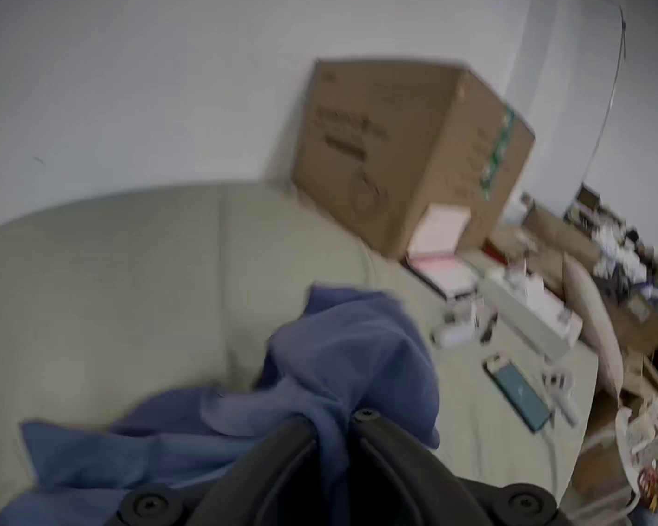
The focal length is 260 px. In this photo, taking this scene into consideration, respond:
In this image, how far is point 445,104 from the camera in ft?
1.452

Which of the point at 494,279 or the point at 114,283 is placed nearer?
the point at 114,283

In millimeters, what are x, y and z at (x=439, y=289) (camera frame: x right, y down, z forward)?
(244, 55, 550)

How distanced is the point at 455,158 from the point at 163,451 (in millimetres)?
685

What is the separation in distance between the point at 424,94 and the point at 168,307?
0.626 meters

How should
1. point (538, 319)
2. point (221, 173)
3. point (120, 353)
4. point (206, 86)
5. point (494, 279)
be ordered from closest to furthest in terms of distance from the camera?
point (120, 353), point (538, 319), point (494, 279), point (206, 86), point (221, 173)

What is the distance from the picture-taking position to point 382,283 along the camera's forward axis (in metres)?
0.524

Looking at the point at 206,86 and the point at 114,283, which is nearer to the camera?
the point at 114,283

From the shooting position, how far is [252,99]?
771 mm

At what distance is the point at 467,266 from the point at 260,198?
0.650m

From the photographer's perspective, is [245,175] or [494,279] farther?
[245,175]

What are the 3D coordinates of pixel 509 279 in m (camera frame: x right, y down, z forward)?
(0.453, 0.030, 0.565)

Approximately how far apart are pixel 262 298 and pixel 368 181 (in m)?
0.420

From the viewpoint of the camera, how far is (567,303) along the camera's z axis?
0.660m

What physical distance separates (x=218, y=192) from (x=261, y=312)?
1.763 feet

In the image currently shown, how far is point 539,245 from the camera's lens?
3.514 feet

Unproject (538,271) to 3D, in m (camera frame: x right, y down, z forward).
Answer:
(0.812, 0.009, 0.817)

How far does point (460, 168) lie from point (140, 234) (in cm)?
72.6

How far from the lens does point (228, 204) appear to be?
689 millimetres

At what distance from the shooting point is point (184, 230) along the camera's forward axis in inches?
20.76

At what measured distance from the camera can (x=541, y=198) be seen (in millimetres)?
1949

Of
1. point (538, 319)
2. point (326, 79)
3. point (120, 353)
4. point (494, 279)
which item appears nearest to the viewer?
point (120, 353)

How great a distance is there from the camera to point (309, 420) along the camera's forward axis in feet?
0.274
